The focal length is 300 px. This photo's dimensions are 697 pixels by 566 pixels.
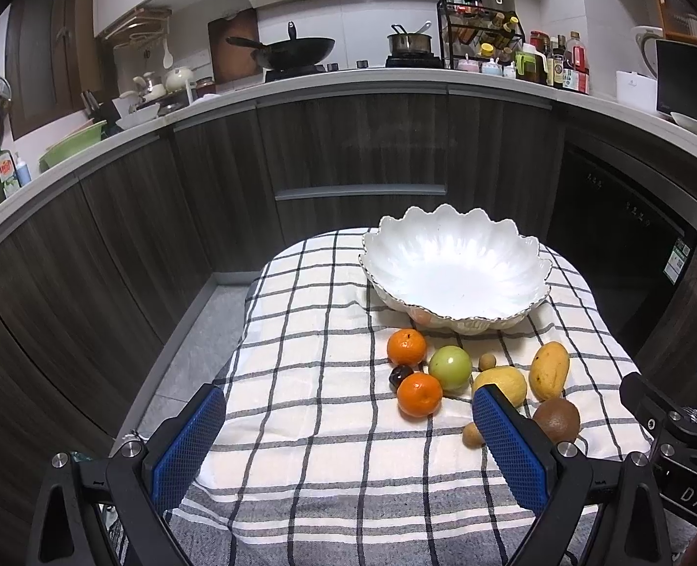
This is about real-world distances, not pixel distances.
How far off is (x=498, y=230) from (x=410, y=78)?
22.06 inches

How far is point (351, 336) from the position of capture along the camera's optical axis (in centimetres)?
39.2

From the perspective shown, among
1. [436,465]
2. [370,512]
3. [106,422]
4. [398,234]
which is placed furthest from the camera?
[106,422]

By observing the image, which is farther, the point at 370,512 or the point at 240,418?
the point at 240,418

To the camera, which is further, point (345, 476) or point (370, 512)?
point (345, 476)

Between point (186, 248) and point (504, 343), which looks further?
point (186, 248)

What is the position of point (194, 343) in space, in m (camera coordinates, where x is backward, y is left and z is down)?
(-1.063, 0.613, 0.232)

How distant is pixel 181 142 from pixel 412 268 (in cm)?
97.3

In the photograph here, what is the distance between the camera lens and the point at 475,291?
0.431 metres

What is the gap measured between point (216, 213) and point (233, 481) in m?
1.057

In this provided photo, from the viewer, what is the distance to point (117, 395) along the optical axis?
0.677 metres

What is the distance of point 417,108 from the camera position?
30.96 inches

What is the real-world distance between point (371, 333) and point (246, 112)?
85.3cm

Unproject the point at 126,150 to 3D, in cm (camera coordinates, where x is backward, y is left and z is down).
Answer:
(-70.2, 71.0, -44.2)

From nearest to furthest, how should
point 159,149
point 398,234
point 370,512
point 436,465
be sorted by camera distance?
point 370,512 → point 436,465 → point 398,234 → point 159,149

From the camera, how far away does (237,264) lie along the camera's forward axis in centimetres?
124.0

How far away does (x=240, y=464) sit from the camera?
0.257m

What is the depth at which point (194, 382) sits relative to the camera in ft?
3.006

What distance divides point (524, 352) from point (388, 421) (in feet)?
0.665

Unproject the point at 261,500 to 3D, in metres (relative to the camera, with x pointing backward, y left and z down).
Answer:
(-0.224, 0.084, 0.207)

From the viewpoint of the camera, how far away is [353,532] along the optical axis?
0.196 meters

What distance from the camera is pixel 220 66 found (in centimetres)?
113.9

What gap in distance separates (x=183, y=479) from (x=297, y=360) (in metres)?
0.305
